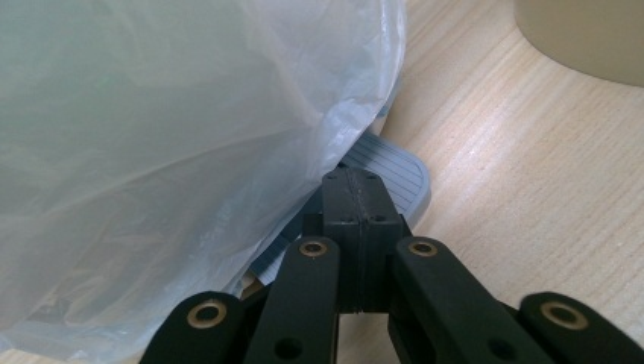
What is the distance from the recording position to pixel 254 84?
61 mm

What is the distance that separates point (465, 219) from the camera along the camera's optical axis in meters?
0.110

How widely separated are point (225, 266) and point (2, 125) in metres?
0.067

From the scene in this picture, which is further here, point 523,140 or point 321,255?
point 523,140

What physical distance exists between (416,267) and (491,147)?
0.251 ft

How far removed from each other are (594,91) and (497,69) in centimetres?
3.5

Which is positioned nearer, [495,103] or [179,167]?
[179,167]

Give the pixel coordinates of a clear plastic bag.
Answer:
(167, 129)

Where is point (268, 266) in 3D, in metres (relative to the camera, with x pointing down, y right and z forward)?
(0.026, -0.017, 0.103)

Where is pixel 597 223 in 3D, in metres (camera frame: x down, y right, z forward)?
(0.012, 0.079, 0.094)

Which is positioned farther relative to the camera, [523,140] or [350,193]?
[523,140]

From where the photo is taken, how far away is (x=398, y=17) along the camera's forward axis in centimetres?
10.4

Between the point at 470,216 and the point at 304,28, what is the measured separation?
0.079 m

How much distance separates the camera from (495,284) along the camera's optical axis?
0.097m

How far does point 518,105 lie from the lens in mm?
124

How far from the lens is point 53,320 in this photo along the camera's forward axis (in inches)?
3.21

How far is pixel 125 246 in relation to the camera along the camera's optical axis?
0.077 metres

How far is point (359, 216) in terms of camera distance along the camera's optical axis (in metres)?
0.079
